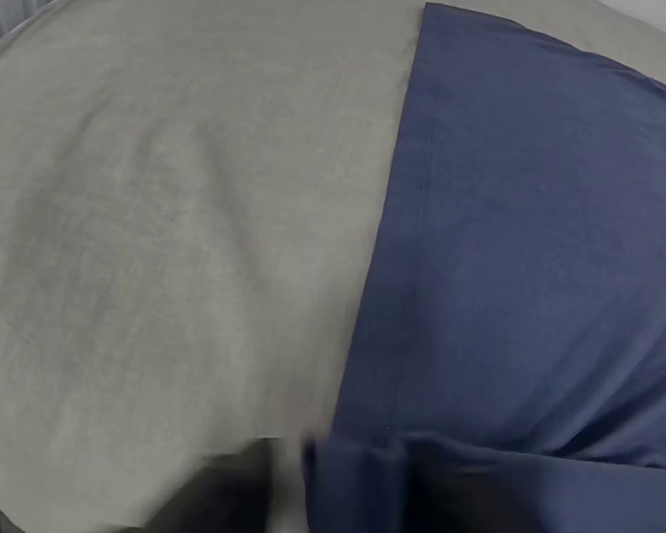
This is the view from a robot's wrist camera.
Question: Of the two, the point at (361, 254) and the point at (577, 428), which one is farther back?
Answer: the point at (361, 254)

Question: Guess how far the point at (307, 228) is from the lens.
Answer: 0.166 m

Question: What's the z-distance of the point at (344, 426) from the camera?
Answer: 0.118 m

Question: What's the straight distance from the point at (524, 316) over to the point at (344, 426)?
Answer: 0.086 m

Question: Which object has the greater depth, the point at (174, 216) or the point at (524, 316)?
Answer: the point at (174, 216)

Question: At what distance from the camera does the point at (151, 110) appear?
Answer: 0.225 m

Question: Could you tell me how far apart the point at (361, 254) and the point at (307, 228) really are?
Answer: 0.027 m

